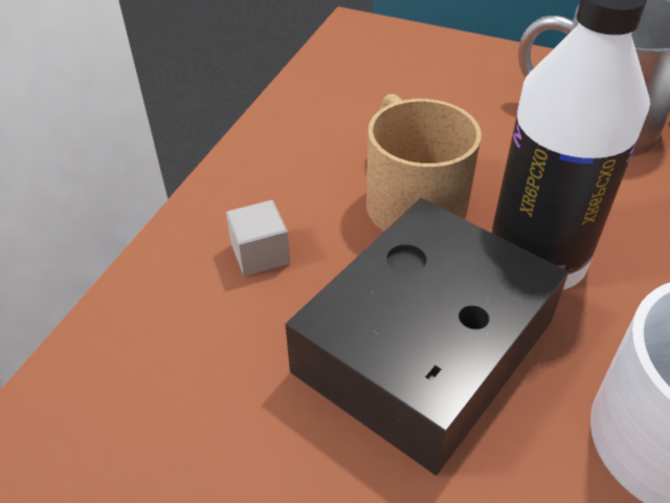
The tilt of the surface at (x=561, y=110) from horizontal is 61 degrees.
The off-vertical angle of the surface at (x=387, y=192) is 0 degrees.
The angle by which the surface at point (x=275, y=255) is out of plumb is 0 degrees.
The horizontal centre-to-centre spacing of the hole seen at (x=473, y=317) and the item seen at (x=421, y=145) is 14 centimeters.
